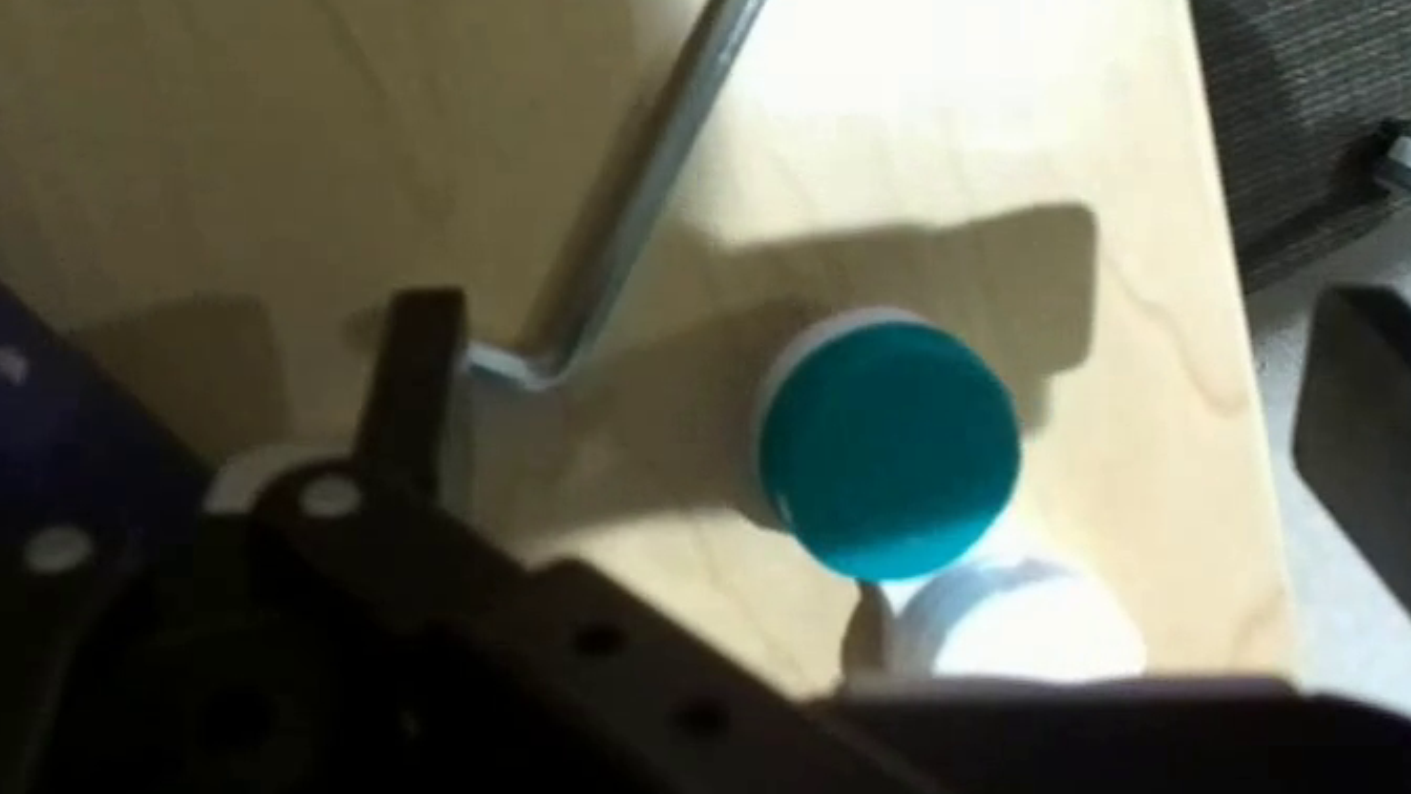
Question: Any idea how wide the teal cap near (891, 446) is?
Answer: My estimate is 3.2 centimetres.

